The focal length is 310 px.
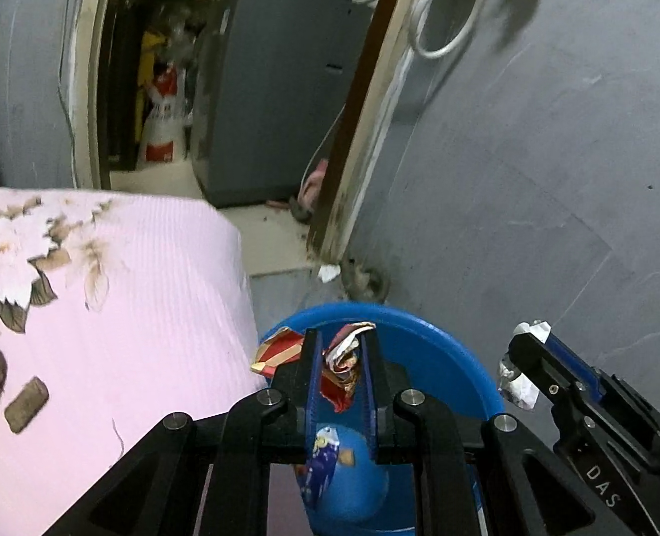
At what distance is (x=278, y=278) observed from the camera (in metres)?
0.952

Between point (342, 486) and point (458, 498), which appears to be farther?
point (342, 486)

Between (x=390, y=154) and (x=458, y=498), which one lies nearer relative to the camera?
(x=458, y=498)

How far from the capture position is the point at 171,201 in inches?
10.08

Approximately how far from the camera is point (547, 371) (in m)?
0.113

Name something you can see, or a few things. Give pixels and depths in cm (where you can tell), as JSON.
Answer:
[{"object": "small white scrap", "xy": [329, 271], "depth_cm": 99.3}, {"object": "pink floral bedspread", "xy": [136, 302], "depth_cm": 16.0}, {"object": "grey wall", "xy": [560, 148], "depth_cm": 43.2}, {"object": "brown rectangular biscuit", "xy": [26, 403]}, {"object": "round blue plastic tub", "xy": [441, 352], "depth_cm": 34.0}]

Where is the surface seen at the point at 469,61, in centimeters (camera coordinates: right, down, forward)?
(33.4, -49.9, 56.2)

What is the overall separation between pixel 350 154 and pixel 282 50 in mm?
432

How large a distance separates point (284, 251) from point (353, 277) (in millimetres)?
257

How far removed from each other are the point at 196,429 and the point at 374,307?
0.988ft

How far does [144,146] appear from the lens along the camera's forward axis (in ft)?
3.971

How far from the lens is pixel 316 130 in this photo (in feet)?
3.477

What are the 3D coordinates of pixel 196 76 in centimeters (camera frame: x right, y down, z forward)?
(-62.0, -87.4, 111.4)

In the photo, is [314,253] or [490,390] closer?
[490,390]

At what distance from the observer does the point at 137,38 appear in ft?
2.667

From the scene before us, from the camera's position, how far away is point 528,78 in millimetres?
447

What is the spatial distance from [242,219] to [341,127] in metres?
0.521

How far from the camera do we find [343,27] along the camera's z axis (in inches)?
32.23
